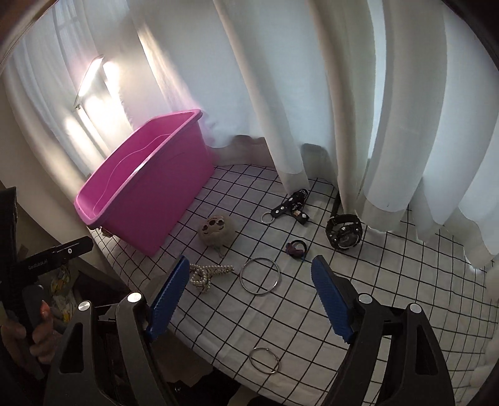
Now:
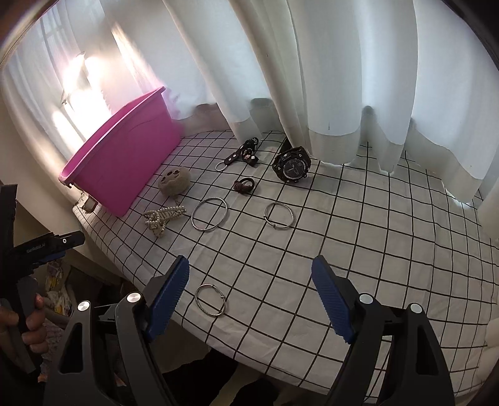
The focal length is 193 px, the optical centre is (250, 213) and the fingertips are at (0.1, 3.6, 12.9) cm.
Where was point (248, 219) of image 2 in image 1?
[300, 287]
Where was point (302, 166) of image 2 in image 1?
[355, 238]
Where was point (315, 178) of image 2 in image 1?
[362, 246]
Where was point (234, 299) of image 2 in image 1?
[287, 360]
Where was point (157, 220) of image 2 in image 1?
[204, 279]
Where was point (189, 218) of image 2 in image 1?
[237, 277]
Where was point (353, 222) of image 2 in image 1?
[391, 294]
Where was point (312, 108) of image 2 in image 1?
[379, 182]
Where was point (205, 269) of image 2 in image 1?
[258, 332]
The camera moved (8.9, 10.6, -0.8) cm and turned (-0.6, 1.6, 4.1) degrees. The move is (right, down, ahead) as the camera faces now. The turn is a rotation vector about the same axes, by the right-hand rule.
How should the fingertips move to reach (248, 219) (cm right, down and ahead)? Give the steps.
In image 1: (300, 287)
Lens distortion: too large to triangulate
Depth: about 31.4 cm
Right of the camera: about -0.5 cm
Down from the camera: about 1.0 cm
From the fingertips = (right, down, depth) - fingertips = (-0.5, 1.0, 31.4) - (0.1, 3.6, 12.9) = (-0.6, -2.6, 18.5) cm
Between the fingers? no
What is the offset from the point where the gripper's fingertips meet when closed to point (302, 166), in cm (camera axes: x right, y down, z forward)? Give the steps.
In image 1: (355, 238)
Lens distortion: too large to triangulate
Depth: about 31.0 cm
Right of the camera: about 8.6 cm
Down from the camera: about -7.9 cm
From the fingertips = (right, down, depth) - fingertips = (8.6, -7.9, 31.0) - (0.1, 3.6, 12.9) = (8.5, -11.5, 18.1) cm
Between the fingers? no
